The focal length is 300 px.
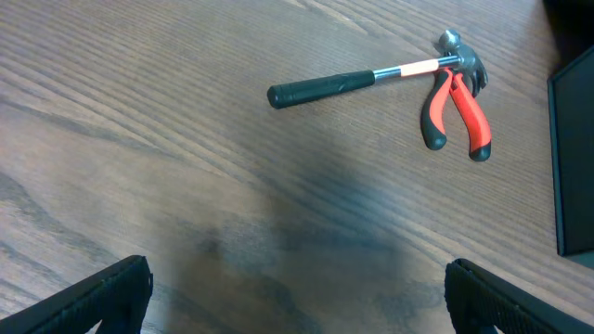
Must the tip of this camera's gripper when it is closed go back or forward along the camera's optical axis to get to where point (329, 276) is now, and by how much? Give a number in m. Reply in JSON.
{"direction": "forward", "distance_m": 0.078}

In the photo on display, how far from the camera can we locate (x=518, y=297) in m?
0.068

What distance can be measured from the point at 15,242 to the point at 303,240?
15.3cm

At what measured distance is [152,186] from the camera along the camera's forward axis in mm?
180

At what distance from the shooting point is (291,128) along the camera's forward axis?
8.41 inches

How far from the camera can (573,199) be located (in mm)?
207

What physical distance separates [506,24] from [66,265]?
0.428 meters

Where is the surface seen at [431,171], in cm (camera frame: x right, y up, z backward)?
(9.5, -0.2, -21.7)

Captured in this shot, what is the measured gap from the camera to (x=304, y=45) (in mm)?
252

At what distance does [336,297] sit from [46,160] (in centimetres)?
18.7

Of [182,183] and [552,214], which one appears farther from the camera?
[552,214]

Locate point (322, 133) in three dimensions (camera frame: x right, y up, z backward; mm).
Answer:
(16, 25, -216)

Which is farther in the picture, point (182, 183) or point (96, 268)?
point (182, 183)

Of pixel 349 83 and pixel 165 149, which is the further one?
pixel 349 83

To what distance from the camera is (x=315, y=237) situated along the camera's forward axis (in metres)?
0.182

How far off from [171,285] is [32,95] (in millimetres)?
156

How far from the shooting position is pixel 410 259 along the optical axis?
186 millimetres

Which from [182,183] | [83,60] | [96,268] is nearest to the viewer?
[96,268]

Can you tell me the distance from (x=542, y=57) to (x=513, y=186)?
0.558 ft

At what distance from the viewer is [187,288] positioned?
159 mm

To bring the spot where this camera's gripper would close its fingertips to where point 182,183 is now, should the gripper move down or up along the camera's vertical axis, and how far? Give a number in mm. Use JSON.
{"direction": "up", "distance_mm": 24}

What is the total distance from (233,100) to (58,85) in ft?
0.378

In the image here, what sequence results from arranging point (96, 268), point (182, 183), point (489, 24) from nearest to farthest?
1. point (96, 268)
2. point (182, 183)
3. point (489, 24)

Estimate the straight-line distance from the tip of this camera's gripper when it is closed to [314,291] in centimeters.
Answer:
8.2

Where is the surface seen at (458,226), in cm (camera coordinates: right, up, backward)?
(10.7, -4.0, -20.1)

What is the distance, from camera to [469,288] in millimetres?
82

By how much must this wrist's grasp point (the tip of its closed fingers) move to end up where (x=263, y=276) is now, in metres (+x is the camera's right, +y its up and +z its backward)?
(-0.019, -0.027, -0.073)
